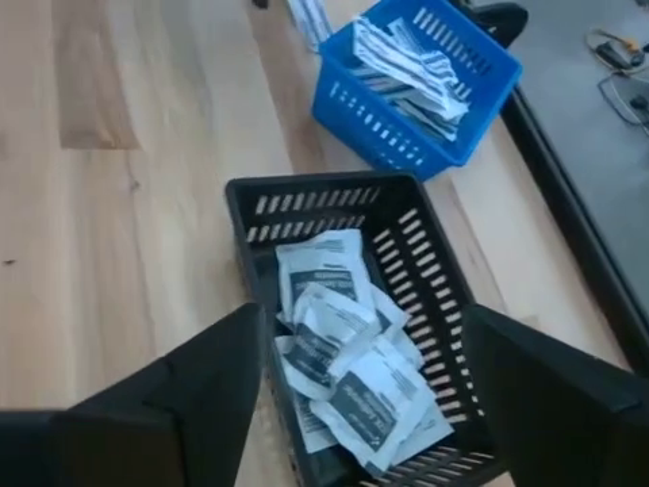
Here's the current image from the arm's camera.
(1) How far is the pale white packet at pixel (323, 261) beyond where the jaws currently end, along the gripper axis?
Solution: Only counting the approach direction, the pale white packet at pixel (323, 261) is forward of the fingertip plane by 12.9 cm.
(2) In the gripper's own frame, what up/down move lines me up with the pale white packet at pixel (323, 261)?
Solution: The up/down offset of the pale white packet at pixel (323, 261) from the tool axis, in the gripper frame, is 3.8 cm down.
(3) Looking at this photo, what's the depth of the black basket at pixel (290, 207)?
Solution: Judging by eye, the black basket is 22.5 cm from the camera.
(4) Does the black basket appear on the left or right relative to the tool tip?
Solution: Relative to my fingers, the black basket is on my left.
